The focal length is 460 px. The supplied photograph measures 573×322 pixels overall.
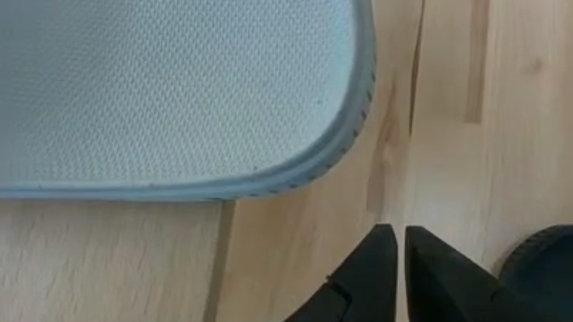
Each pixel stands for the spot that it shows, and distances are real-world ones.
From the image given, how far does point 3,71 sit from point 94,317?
0.075 meters

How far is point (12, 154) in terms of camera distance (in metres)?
0.137

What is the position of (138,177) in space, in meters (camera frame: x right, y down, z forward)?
(-0.037, 0.004, 0.124)

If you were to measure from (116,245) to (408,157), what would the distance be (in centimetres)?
18.8

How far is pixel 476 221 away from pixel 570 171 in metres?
0.069

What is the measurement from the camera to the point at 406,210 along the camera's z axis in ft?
0.904

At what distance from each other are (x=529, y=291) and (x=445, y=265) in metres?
0.191

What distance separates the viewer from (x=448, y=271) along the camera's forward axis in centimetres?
7.5

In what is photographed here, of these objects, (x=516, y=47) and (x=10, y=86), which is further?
(x=516, y=47)

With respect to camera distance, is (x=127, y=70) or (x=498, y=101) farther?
(x=498, y=101)

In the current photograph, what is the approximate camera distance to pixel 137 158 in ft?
0.410

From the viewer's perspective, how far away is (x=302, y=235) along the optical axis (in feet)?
0.924

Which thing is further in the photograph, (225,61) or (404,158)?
(404,158)

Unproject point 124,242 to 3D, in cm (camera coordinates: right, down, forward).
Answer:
(-4.7, 2.4, 14.5)

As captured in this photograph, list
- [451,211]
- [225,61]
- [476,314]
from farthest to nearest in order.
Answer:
[451,211] → [225,61] → [476,314]

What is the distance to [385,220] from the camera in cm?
27.6

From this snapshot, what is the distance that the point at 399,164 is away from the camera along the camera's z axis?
282 mm

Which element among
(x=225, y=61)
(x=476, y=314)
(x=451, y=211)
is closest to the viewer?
(x=476, y=314)

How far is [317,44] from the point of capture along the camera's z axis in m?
0.113

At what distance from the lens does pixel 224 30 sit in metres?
0.124

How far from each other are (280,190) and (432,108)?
196mm

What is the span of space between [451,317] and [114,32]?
115 millimetres

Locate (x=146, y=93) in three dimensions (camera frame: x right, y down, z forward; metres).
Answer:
(-0.036, -0.018, 0.128)
